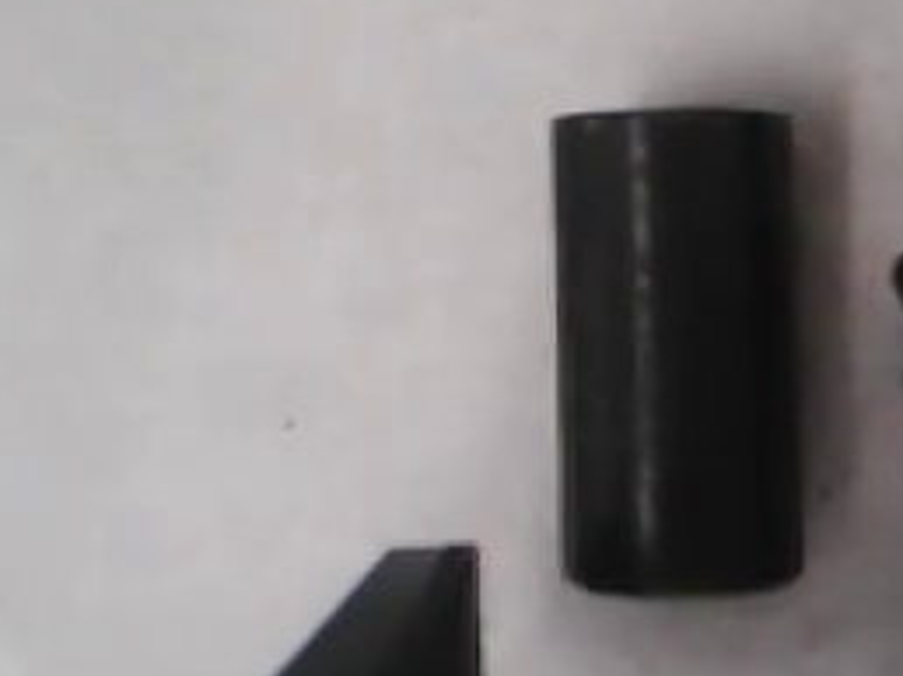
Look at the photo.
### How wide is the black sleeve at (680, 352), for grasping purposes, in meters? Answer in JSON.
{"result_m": 0.017}

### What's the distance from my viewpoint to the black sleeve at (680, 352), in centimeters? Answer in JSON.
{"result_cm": 11.6}

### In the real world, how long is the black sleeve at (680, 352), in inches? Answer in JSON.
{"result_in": 1.3}

